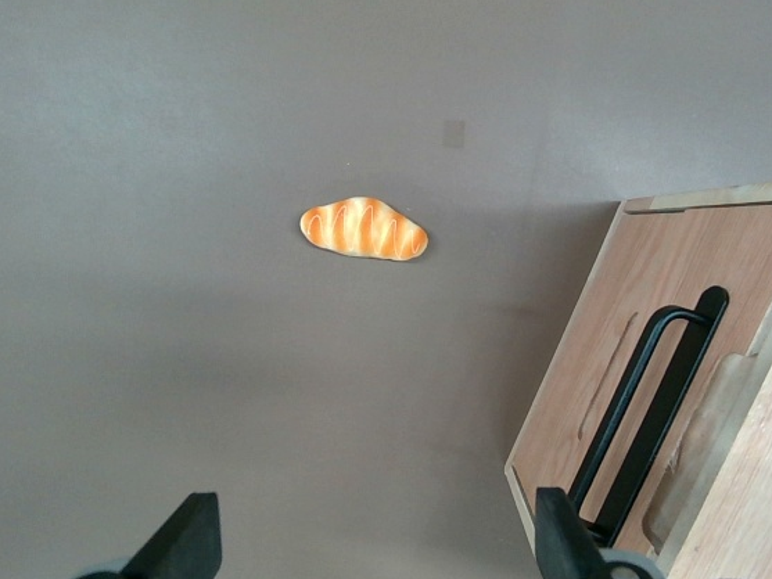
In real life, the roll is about 13.4 cm long.
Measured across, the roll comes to 6.2 cm.
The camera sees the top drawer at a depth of 31.5 cm.
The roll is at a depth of 56.0 cm.
